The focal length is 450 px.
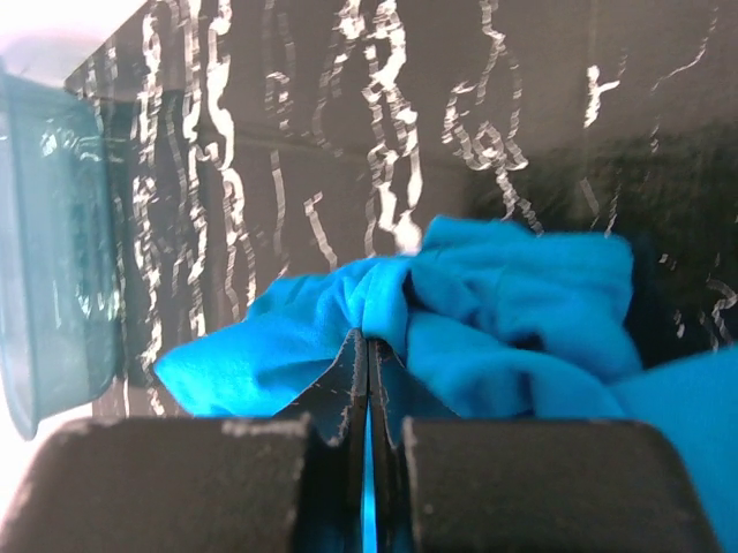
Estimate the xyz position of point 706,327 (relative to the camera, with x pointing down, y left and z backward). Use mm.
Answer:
(12, -84, -112)

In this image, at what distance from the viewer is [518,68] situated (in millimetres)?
140

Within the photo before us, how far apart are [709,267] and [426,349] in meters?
0.073

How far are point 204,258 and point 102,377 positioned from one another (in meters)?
0.259

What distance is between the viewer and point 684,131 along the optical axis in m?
0.112

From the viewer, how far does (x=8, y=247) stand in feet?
1.206

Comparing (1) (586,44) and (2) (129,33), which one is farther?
(2) (129,33)

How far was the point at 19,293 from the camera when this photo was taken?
0.370 m

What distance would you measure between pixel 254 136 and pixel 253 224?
1.90 inches

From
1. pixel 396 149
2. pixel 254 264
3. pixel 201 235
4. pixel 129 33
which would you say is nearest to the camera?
pixel 396 149

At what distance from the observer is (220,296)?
0.963ft

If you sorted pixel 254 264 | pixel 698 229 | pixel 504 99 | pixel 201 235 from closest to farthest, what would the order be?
pixel 698 229
pixel 504 99
pixel 254 264
pixel 201 235

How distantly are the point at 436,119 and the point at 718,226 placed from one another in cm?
9.4

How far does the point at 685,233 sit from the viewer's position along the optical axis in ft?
0.372

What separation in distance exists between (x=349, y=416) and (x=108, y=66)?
461 mm

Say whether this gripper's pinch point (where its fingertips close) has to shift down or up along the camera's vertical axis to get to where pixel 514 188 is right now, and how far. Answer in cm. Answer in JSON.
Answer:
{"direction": "up", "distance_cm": 4.9}

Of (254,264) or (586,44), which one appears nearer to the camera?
(586,44)

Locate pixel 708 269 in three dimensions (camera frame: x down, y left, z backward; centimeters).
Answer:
(-0.3, -8.3, -11.1)

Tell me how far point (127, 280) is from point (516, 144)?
397mm

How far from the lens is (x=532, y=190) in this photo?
0.141 meters

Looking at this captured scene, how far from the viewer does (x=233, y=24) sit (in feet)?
0.830

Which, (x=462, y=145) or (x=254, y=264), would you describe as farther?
(x=254, y=264)

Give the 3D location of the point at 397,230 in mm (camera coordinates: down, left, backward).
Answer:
(-20, -9, -182)

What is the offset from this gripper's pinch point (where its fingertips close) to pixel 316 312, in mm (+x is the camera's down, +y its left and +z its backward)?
(-8, 18, -11)

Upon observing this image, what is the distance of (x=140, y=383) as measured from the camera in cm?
42.6

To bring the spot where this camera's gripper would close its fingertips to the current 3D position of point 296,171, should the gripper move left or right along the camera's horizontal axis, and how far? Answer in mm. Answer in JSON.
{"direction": "left", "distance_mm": 36}

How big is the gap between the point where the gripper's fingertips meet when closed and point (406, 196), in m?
0.061
